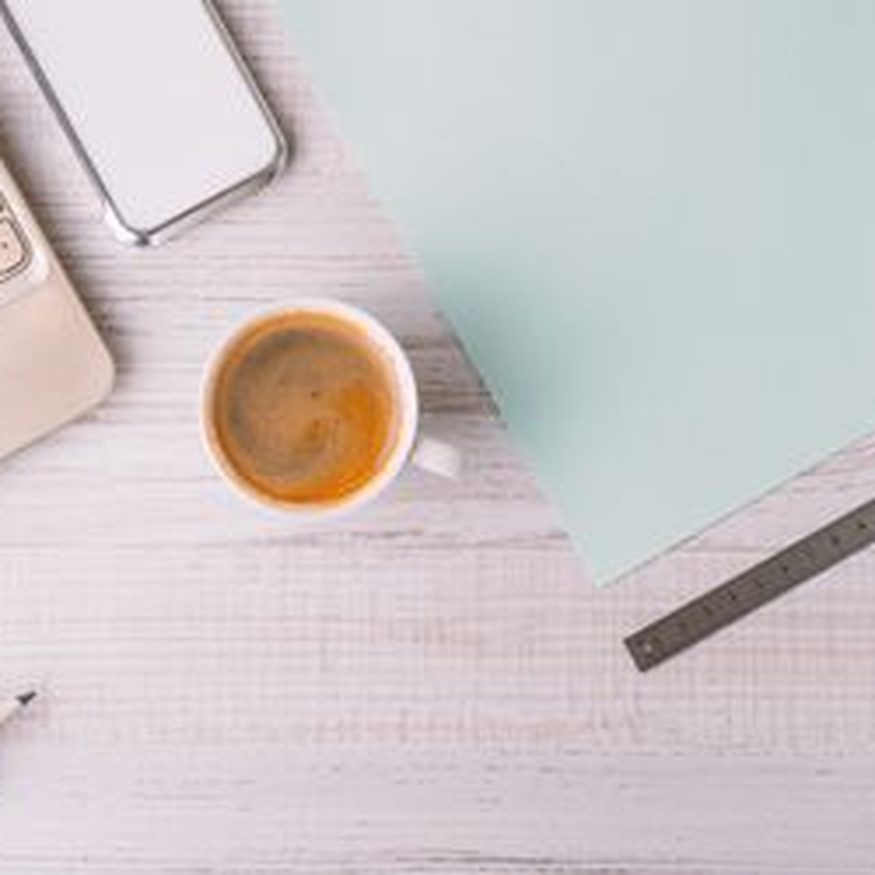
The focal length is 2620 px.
Distance between the white coffee cup seen at 404,414 and the point at 435,134 please
(in m)
0.105
How far off is the white smartphone from whoever took this picture in m?
0.878
From the camera, how far is the white coffee cup in m?
0.834
From the point at 558,57, how far is the white smartphone seen at 127,50 in m?
0.144
i need the depth for the point at 22,204
(in m)
0.864
how far away is the point at 558,57 from the camera in this shot
(in m)
0.877
So how far is the point at 498,439 from the point at 22,204 in m?
0.177
How far back from the lens is the point at 435,134 in m?
0.877
